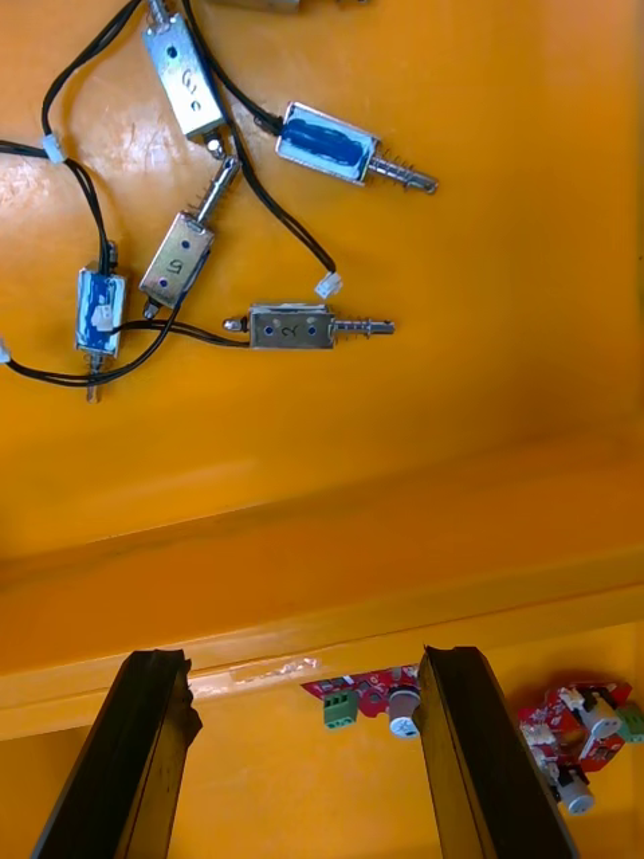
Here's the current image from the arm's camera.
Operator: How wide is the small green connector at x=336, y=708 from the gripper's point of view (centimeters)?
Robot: 1.7
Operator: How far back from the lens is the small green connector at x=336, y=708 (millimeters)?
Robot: 262
